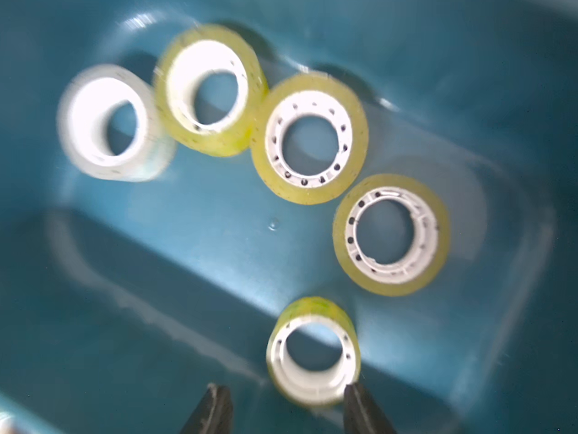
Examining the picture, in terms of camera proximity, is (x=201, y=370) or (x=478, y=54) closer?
(x=478, y=54)

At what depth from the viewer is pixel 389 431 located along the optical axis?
7.1 centimetres

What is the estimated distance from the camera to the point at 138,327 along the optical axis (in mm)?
148

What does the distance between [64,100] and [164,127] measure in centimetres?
5.2

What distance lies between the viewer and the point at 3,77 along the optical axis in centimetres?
12.4

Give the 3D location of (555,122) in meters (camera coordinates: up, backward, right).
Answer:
(0.030, -0.107, 0.093)

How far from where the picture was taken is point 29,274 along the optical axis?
0.14 m

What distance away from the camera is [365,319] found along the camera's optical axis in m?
0.14

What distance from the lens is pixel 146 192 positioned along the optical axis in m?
0.15

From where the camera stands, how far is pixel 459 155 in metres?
0.13

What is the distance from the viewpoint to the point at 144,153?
139 mm

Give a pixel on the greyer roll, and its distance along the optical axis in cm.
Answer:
(113,123), 15.3 cm

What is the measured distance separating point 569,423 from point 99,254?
203 mm

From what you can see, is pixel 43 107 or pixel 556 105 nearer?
pixel 556 105

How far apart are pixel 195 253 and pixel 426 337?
11.5 cm

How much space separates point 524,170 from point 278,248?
0.11m

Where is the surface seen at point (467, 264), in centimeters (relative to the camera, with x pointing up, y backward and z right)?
(-2.0, -13.3, 7.8)
